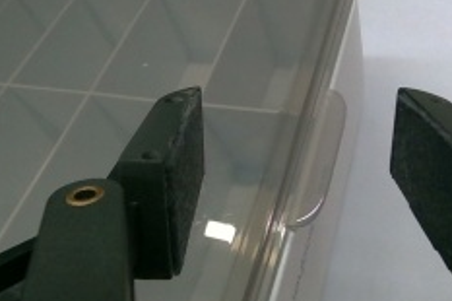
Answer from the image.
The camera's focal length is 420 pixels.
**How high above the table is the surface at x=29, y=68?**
5.9 cm.

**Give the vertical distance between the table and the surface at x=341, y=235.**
0.0 cm.

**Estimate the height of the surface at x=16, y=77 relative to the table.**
5.9 cm.

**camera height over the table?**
18.6 cm.

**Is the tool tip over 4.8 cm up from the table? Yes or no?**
Yes.

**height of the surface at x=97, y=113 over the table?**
5.6 cm.

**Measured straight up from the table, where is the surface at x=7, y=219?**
5.8 cm.

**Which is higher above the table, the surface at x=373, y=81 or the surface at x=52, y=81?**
The surface at x=52, y=81.

